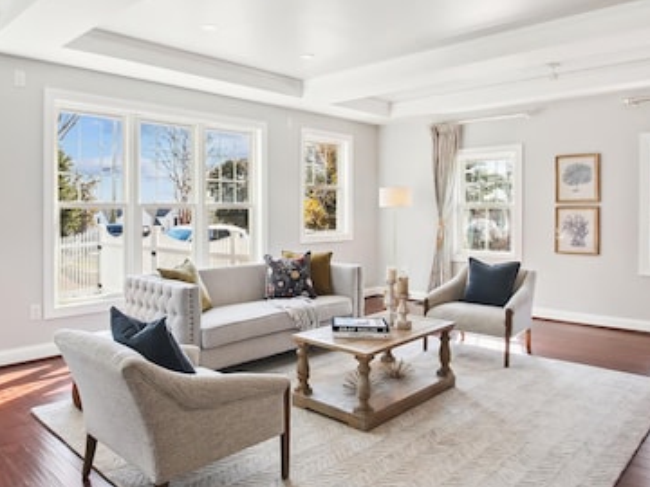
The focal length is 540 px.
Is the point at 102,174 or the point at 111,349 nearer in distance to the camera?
the point at 111,349

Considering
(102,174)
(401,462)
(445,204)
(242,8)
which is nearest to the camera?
(401,462)

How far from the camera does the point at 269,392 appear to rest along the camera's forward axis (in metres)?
2.45

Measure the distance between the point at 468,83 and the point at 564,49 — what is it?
5.87 ft

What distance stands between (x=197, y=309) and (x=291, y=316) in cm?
93

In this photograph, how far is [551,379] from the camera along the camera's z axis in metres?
4.25

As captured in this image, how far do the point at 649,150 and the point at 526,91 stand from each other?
4.50 feet

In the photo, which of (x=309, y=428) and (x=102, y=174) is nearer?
(x=309, y=428)

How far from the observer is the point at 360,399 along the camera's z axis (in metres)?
3.25

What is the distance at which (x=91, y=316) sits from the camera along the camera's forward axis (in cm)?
480

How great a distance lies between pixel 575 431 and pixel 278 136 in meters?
4.56

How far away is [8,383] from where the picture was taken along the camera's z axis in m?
3.81

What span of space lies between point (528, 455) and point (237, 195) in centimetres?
423

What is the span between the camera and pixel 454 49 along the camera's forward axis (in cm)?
493

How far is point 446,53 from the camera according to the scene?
196 inches

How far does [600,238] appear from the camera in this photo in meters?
6.33

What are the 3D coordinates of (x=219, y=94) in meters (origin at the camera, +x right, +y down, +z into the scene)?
(-1.17, -1.62, 5.81)

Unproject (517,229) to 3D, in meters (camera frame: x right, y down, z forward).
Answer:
(2.32, -0.16, 6.90)

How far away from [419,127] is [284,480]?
19.8 ft

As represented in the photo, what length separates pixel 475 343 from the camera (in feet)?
17.4

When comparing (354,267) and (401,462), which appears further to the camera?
(354,267)

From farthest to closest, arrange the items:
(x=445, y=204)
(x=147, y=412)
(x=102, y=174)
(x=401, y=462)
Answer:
(x=445, y=204) → (x=102, y=174) → (x=401, y=462) → (x=147, y=412)

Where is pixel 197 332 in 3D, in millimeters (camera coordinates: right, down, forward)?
(-946, 658, 3876)
